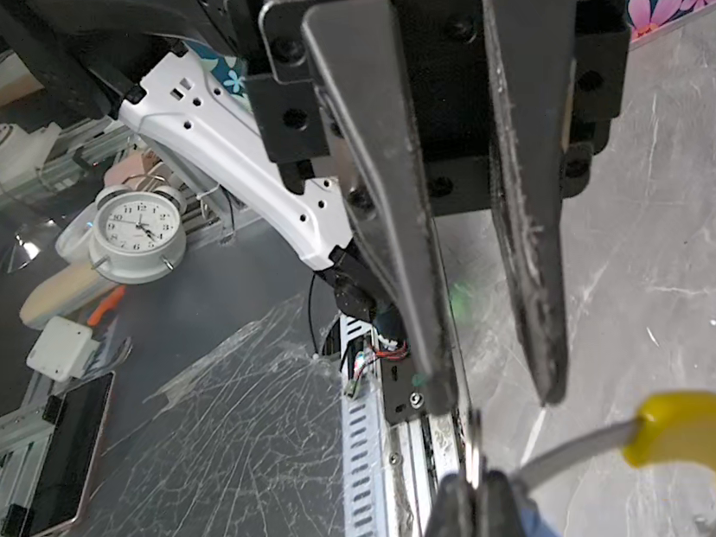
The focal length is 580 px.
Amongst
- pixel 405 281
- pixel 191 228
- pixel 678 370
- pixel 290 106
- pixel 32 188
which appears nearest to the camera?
pixel 405 281

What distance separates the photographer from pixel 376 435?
0.57 meters

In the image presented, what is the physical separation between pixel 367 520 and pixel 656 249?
34.1 centimetres

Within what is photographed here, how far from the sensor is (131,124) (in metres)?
0.45

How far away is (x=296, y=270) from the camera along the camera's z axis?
751mm

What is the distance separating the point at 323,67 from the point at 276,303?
24.62 inches

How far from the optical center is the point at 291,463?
60.7 centimetres

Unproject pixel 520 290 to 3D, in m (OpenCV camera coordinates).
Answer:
(0.031, 0.004, 0.106)

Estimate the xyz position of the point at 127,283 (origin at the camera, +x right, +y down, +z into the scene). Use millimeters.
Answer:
(-291, 9, 853)

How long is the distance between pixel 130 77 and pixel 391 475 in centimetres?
36.8

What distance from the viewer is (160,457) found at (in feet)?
2.30

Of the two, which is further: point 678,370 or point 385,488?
point 385,488

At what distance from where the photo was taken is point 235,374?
2.322 ft

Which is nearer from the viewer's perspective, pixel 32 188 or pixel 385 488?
pixel 385 488

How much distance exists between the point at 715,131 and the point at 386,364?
0.41m

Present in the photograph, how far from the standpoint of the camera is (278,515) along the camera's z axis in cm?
58.5

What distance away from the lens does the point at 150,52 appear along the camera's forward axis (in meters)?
0.45
